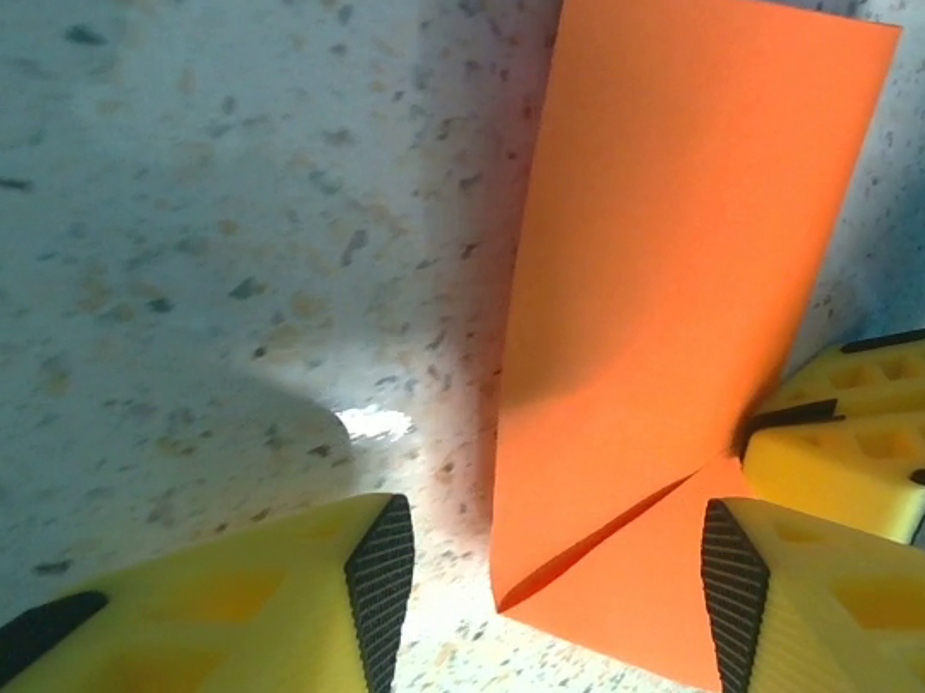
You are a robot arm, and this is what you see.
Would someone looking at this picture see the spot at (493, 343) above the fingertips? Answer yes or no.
yes
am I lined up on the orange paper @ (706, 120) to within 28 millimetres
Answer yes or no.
no
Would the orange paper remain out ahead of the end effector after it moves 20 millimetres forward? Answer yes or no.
yes
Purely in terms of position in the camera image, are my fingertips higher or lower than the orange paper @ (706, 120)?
lower
